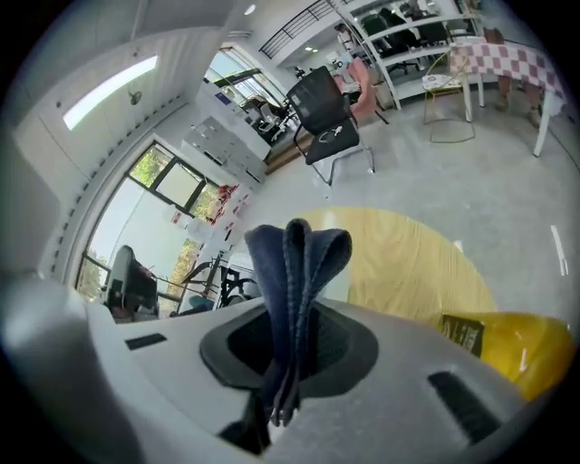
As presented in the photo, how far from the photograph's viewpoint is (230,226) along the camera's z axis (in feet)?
8.494

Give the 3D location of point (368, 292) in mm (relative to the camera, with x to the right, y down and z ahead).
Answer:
(107, 88, 162)

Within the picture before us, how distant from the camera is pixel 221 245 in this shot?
2494 mm

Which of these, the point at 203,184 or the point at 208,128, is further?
the point at 203,184

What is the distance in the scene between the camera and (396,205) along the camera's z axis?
853mm

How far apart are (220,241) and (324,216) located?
2.625 meters

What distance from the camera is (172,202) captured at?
7.785 feet

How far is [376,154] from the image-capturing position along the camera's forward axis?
117.3 cm

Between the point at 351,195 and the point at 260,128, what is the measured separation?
3338 mm

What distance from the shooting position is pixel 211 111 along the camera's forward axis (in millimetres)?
2625

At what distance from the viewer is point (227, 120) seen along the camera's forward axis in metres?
2.931

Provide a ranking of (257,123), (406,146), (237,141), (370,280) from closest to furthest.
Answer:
(370,280)
(406,146)
(237,141)
(257,123)

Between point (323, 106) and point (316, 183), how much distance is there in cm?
85.4

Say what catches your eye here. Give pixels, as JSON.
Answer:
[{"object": "yellow bottle", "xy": [507, 349]}]

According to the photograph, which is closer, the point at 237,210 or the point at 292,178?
the point at 292,178

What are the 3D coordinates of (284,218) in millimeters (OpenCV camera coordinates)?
(-78, -121, 1759)

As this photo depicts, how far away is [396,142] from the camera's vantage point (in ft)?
3.429

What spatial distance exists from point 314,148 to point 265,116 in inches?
113.20
